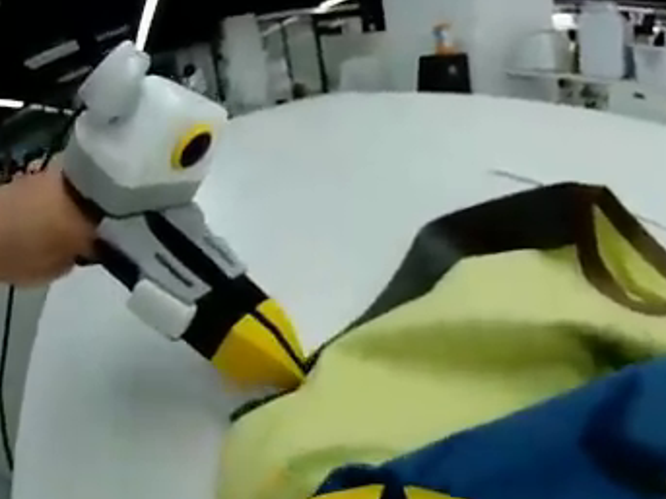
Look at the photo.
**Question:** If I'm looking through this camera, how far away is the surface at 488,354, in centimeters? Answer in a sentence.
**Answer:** The surface at 488,354 lies at roughly 17.3 cm from the camera.

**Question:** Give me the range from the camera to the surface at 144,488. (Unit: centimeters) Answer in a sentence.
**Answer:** Seen from the camera, the surface at 144,488 lies at a depth of 17.6 cm.

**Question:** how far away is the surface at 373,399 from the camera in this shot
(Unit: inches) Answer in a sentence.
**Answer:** The surface at 373,399 has a depth from the camera of 6.4 in.

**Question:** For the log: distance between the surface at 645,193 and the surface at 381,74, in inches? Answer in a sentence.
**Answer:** Going straight from the surface at 645,193 to the surface at 381,74 covers 79.3 in.

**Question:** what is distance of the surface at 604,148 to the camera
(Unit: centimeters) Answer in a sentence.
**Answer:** In this image, the depth of the surface at 604,148 is roughly 52.1 cm.

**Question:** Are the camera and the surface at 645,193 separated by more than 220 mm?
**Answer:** Yes

